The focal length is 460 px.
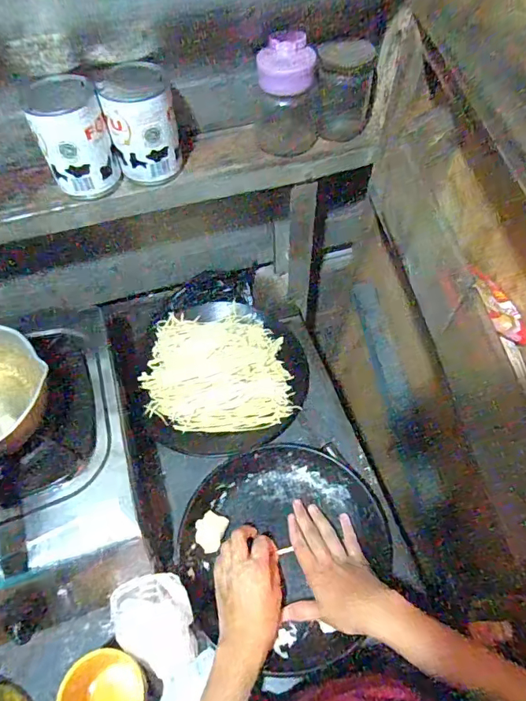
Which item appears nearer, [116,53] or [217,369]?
[116,53]

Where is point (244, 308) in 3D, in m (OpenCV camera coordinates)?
(-0.031, -0.070, 0.757)

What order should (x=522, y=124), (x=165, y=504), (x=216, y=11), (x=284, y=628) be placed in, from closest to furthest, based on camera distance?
(x=522, y=124) → (x=216, y=11) → (x=284, y=628) → (x=165, y=504)

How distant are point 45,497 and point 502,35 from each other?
23.82 inches

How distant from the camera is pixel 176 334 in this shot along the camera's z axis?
28.61 inches

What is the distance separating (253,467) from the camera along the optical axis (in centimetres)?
62.4

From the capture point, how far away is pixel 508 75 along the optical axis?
1.179 feet

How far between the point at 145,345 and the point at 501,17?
57.5cm

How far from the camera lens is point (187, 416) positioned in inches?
26.59

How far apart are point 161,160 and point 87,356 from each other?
0.863 feet

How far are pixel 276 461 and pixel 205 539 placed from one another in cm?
13.7

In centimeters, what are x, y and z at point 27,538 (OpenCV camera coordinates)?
(-24.9, 19.9, 48.3)

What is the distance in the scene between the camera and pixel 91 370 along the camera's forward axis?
1.939ft

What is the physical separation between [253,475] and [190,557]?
128mm

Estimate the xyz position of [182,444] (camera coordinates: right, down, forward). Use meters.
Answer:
(-0.115, 0.134, 0.649)

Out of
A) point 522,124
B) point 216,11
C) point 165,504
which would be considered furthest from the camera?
point 165,504

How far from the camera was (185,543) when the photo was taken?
1.854ft

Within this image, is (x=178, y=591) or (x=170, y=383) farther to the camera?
(x=170, y=383)

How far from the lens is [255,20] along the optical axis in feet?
1.55

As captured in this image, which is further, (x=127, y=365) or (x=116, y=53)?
(x=127, y=365)

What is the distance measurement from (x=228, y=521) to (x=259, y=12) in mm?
579

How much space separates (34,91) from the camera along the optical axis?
1.534 feet

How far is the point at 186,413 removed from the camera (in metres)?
0.68
